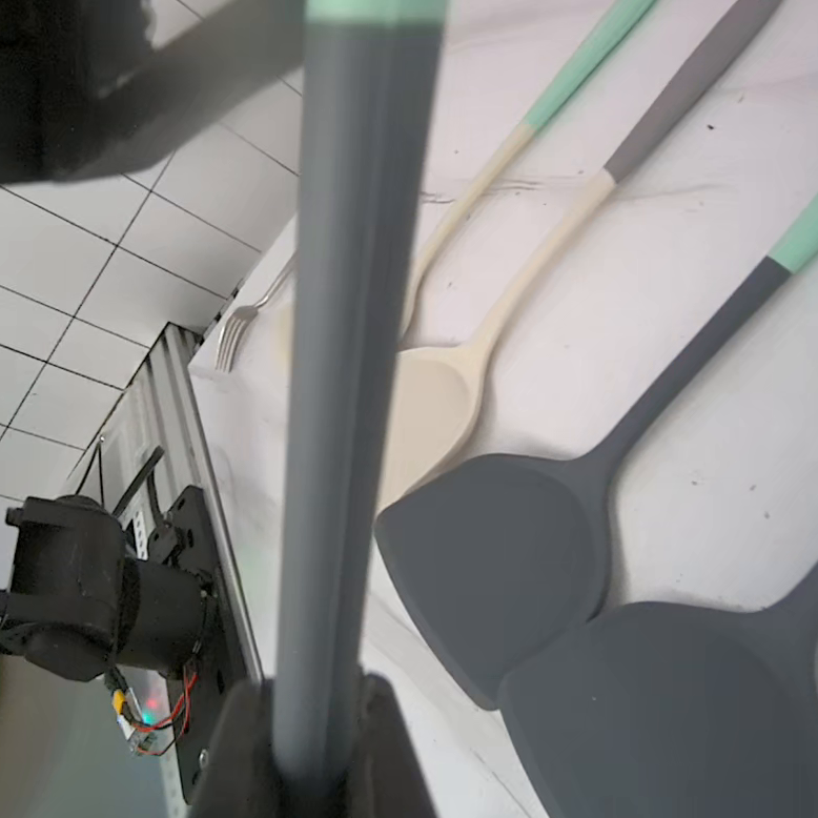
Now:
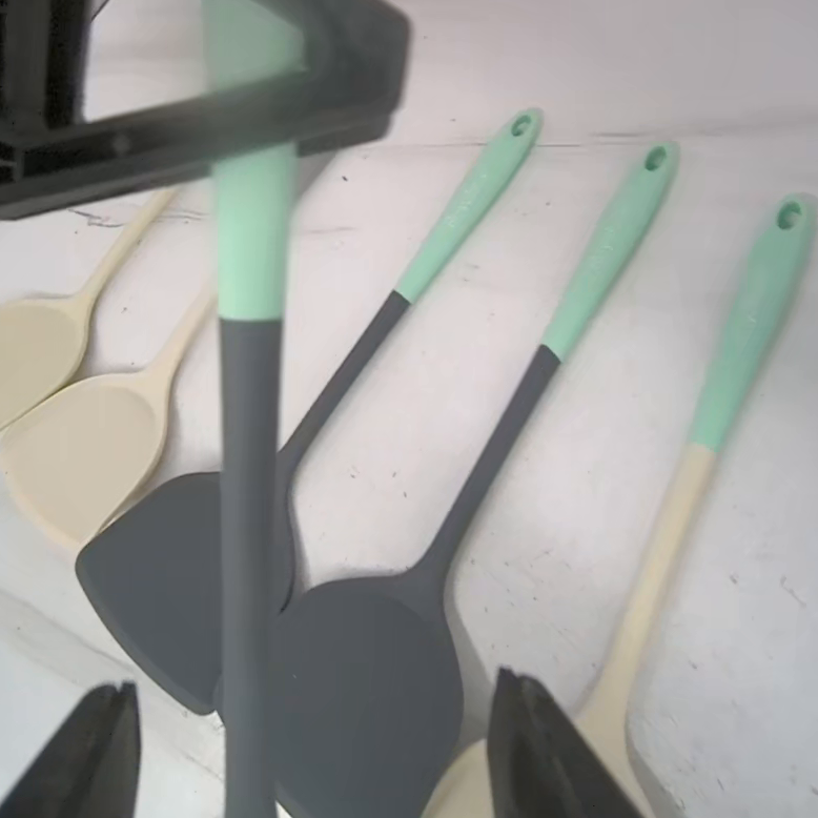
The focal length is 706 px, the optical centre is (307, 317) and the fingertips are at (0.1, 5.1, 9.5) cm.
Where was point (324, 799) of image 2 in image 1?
out of view
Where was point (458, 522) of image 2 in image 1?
out of view
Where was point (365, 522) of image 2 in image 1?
[708, 540]
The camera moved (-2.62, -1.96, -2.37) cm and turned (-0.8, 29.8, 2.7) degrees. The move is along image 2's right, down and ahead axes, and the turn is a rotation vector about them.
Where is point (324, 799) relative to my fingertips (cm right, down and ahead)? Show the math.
Match in image 1: out of view, so can't triangulate
Estimated depth ≈ 28.3 cm
Right of the camera ≈ 0.7 cm
Down from the camera ≈ 18.1 cm
Offset = (right, down, depth) - fingertips = (0.7, 18.1, 28.3) - (0.1, 5.1, 9.5) = (0.6, 13.0, 18.8) cm
Is that point where the fingertips would close? no
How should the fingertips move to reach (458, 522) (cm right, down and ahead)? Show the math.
Match in image 1: out of view, so can't triangulate
Estimated depth ≈ 31.5 cm
Right of the camera ≈ 6.8 cm
Down from the camera ≈ 8.5 cm
Offset = (right, down, depth) - fingertips = (6.8, 8.5, 31.5) - (0.1, 5.1, 9.5) = (6.7, 3.4, 22.0) cm
Is that point where the fingertips would close? no
